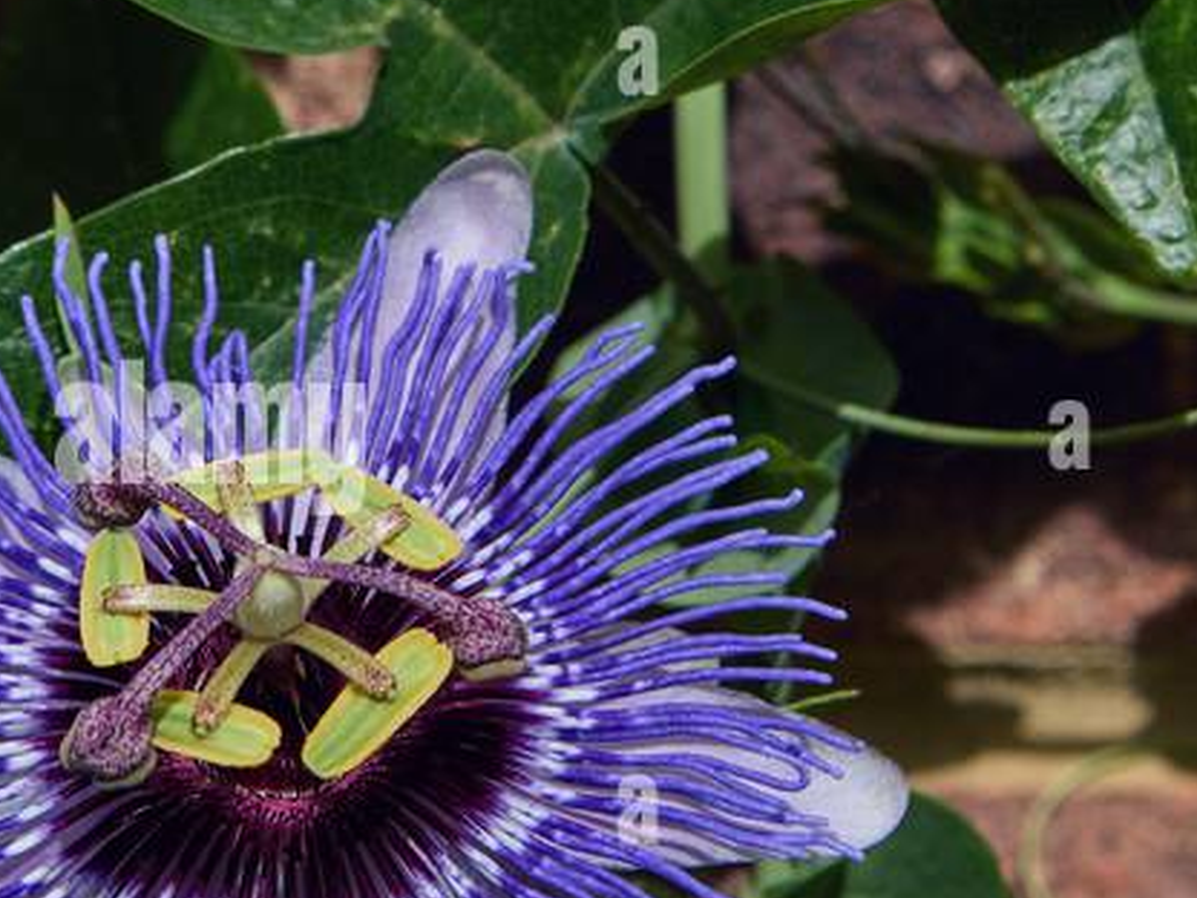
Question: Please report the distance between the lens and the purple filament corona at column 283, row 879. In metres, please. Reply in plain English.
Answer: The z-distance from the camera to the purple filament corona at column 283, row 879 is 0.460 m.

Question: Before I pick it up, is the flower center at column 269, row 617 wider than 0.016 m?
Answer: yes

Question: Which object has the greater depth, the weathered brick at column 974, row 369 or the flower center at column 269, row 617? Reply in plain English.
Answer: For the weathered brick at column 974, row 369 versus the flower center at column 269, row 617, the deeper object is the weathered brick.

